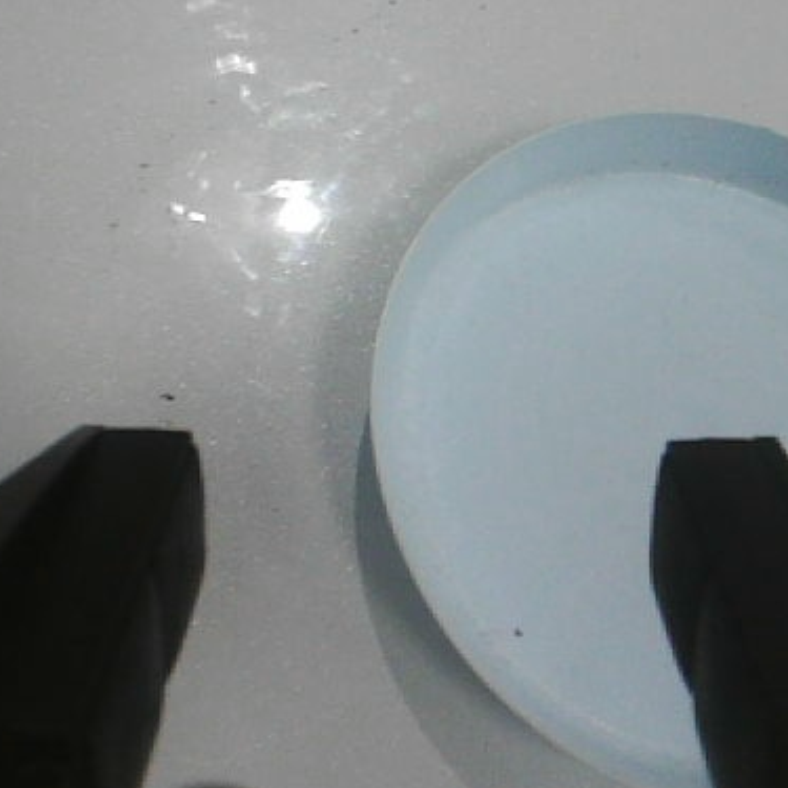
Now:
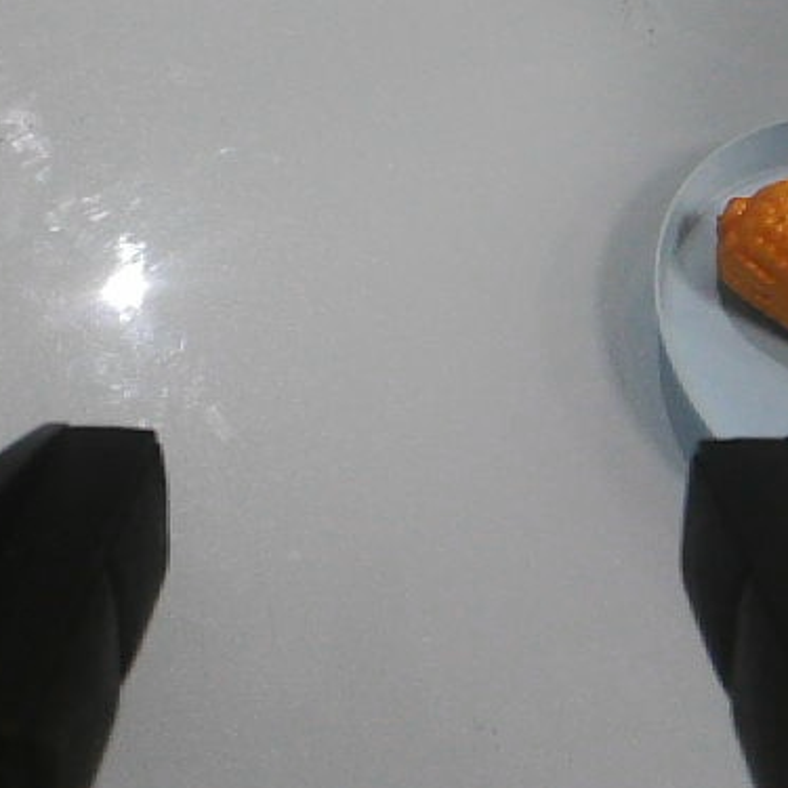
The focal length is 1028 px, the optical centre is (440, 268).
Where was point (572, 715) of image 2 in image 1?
out of view
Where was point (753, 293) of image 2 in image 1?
out of view
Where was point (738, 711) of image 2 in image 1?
on the gripper
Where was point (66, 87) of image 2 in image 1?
out of view
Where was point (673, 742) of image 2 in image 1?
out of view
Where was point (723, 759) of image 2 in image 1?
out of view
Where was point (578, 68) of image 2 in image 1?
out of view
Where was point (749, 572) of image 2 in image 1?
on the gripper
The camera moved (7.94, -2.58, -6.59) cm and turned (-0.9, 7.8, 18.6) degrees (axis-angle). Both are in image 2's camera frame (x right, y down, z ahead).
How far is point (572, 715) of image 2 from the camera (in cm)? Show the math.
Match in image 1: out of view, so can't triangulate
Depth by eye: about 31.9 cm
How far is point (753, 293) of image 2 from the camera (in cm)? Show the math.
Match in image 1: out of view, so can't triangulate
Depth by eye: about 37.9 cm
